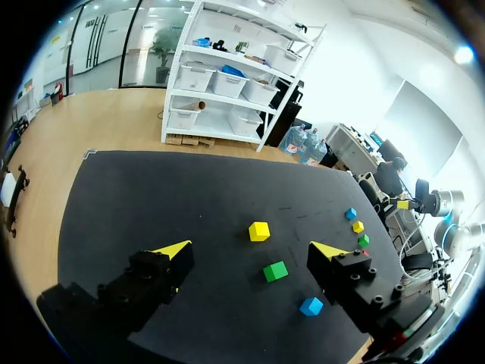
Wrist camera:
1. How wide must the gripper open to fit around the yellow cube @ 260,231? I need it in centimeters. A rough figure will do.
approx. 4 centimeters
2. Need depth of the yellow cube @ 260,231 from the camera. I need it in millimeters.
approx. 298 millimeters
